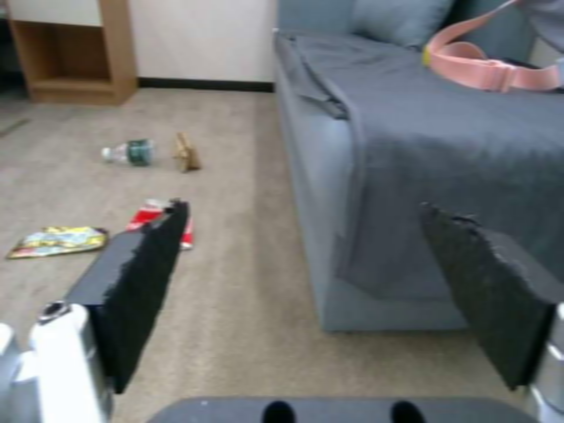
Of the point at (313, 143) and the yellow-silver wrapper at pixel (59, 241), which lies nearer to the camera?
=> the point at (313, 143)
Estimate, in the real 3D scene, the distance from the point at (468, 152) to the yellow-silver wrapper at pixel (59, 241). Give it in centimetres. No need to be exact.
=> 82 centimetres
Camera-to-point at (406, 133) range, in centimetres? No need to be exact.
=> 36 centimetres
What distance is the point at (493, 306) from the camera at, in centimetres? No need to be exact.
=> 9 centimetres
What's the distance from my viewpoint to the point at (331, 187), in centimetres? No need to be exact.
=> 40 centimetres
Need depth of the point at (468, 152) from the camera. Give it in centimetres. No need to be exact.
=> 36 centimetres
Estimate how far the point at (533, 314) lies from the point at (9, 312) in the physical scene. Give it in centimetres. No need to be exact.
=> 74 centimetres
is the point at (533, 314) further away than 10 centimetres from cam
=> no
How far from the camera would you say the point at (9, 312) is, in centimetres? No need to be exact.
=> 52 centimetres
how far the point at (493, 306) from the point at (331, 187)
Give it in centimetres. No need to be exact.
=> 31 centimetres
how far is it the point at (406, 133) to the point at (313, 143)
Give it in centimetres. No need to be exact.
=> 15 centimetres
